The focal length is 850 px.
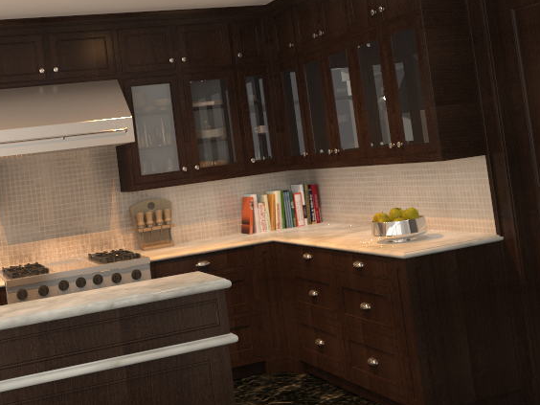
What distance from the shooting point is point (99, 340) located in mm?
2771

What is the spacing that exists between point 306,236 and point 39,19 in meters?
2.32

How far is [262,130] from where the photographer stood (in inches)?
246

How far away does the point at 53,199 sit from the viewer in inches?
234

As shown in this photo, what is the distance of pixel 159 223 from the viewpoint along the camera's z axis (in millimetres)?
6115

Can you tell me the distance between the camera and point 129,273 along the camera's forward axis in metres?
5.49

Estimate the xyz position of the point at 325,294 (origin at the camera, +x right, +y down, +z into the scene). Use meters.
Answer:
(0.34, 0.56, 5.34)

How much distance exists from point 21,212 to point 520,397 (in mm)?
3397

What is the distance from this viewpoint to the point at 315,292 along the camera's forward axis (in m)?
5.45

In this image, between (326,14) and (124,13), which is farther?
(124,13)

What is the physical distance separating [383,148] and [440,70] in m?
0.69

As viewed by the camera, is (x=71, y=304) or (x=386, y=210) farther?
(x=386, y=210)

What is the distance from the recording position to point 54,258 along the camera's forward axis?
234 inches

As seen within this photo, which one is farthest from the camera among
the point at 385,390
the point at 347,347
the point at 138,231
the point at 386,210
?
the point at 138,231

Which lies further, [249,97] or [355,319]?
[249,97]

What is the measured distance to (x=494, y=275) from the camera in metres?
4.60

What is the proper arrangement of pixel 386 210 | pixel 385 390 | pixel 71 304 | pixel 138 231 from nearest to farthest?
pixel 71 304 < pixel 385 390 < pixel 386 210 < pixel 138 231

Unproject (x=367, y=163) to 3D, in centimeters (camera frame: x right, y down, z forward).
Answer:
(59, -24, 521)

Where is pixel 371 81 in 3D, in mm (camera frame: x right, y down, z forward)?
(608, -719, 5017)

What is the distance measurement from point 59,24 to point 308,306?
2521 millimetres

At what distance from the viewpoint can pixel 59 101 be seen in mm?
5522

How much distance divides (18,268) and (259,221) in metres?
1.77

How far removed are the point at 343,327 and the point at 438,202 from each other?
0.94m
